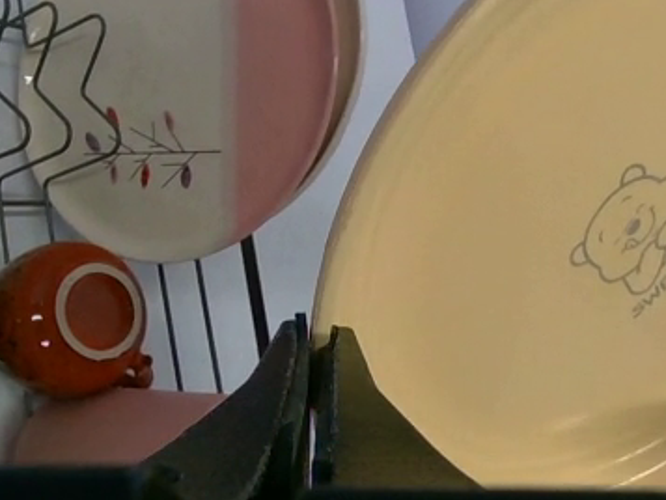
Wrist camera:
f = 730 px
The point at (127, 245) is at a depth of 0.414 m.
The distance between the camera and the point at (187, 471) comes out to 0.077 m.
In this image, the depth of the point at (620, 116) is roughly 0.173 m.
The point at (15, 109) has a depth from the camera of 0.438 m.
